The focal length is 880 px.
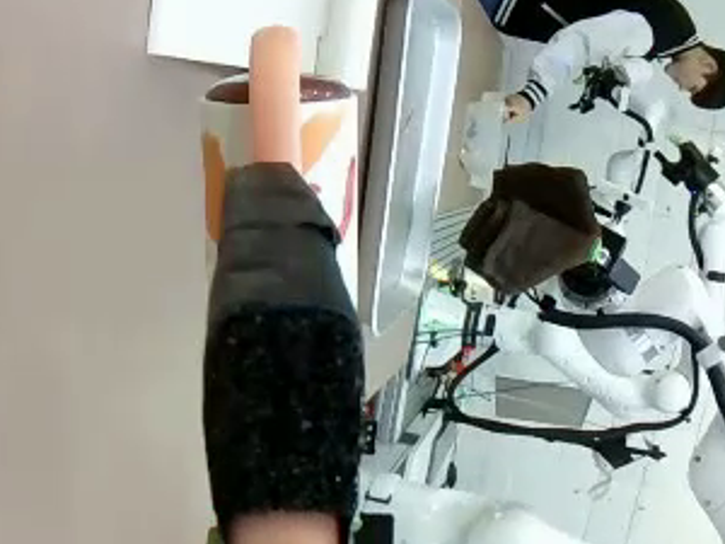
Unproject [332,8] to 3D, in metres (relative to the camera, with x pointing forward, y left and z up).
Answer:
(0.417, 0.012, 0.129)

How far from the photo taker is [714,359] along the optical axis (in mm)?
1116

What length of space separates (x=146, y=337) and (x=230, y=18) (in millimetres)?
169

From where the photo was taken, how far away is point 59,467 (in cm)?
38.1

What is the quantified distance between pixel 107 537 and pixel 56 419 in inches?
4.03

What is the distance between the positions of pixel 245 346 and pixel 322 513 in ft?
0.074

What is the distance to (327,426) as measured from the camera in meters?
0.097

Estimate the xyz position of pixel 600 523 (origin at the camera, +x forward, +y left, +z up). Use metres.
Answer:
(3.966, -1.155, -1.171)

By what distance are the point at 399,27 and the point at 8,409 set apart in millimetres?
560

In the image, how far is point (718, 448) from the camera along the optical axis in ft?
3.563

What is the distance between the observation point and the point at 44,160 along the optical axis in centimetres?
33.0

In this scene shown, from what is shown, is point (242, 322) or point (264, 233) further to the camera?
point (264, 233)

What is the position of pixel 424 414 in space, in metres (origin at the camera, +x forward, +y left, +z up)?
(2.799, -0.204, -0.455)

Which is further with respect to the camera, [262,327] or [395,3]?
[395,3]

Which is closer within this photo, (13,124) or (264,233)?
(264,233)

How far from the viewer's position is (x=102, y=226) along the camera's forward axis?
385 millimetres

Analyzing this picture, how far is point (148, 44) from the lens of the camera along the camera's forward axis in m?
0.390

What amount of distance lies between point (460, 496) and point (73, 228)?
0.869m

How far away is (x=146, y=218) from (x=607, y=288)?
82.0 cm

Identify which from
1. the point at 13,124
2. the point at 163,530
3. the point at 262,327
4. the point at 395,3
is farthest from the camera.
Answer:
the point at 395,3

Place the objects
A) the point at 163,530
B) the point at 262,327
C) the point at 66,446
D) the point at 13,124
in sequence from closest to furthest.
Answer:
the point at 262,327
the point at 13,124
the point at 66,446
the point at 163,530

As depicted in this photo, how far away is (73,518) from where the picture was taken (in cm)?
40.2

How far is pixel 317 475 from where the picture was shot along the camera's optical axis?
98mm
